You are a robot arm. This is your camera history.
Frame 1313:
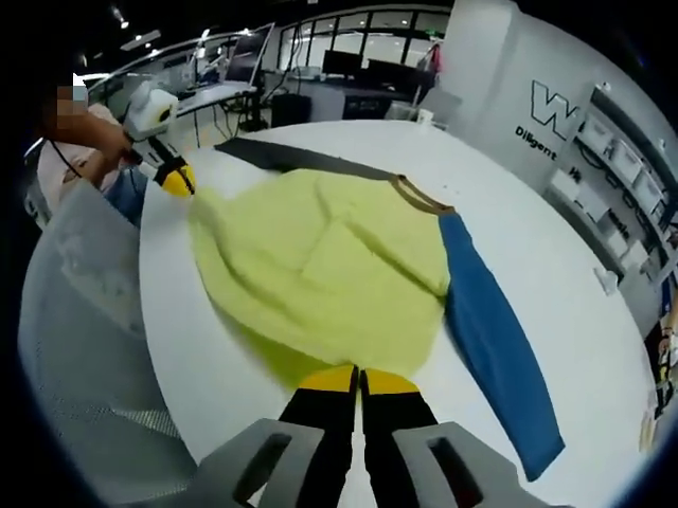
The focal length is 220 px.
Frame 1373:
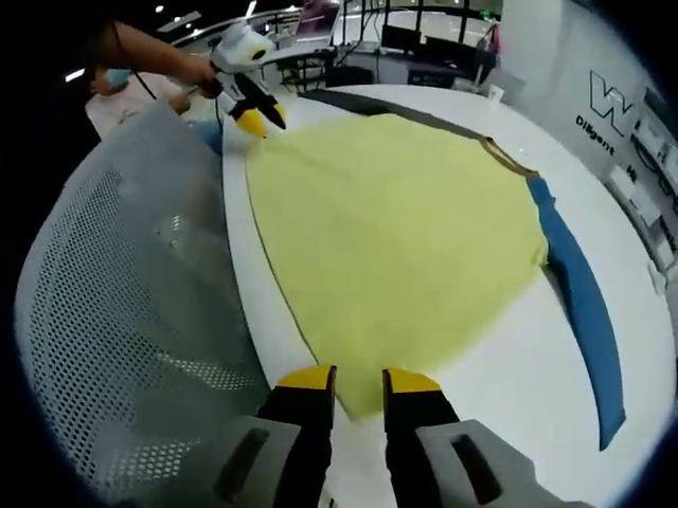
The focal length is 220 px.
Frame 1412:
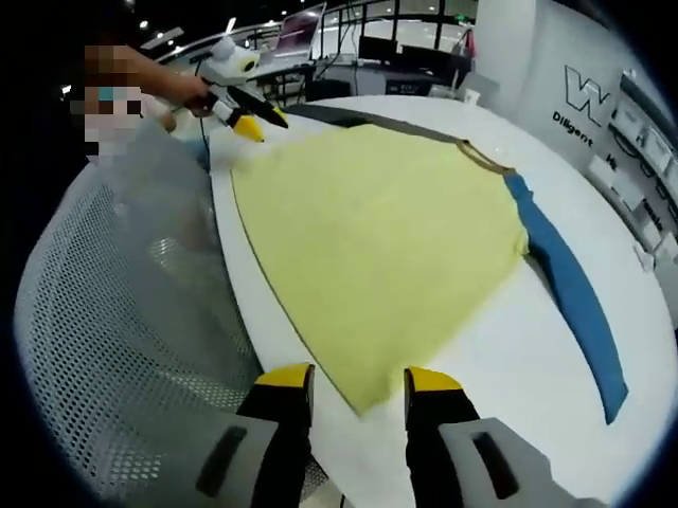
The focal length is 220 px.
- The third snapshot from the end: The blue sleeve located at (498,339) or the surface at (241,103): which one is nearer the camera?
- The blue sleeve located at (498,339)
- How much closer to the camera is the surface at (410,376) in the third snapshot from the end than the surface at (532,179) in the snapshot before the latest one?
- 7.6 cm
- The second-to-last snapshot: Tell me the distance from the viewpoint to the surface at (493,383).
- 12.9 cm
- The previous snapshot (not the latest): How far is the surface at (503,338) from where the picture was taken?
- 14.8 cm
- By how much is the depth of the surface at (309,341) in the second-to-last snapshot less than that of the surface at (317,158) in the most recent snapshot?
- 15.3 cm
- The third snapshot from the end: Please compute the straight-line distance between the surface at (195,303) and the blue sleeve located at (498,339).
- 36.1 cm
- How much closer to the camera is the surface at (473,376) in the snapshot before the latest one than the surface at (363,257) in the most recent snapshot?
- 6.5 cm
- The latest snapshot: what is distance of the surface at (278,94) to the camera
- 307.1 cm
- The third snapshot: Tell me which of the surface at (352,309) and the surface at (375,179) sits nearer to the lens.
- The surface at (352,309)
